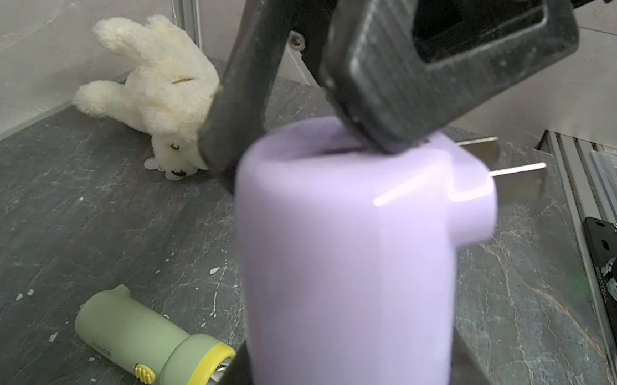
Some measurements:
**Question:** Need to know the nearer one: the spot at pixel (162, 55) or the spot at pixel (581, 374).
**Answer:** spot at pixel (581, 374)

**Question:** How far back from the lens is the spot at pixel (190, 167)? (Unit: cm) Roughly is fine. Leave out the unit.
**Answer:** 45

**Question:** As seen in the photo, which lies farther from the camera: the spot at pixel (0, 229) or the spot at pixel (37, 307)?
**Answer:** spot at pixel (0, 229)

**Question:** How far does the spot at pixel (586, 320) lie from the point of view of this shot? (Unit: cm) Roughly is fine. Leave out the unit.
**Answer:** 36

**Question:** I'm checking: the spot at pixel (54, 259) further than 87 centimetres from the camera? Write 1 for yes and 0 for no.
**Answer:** 0

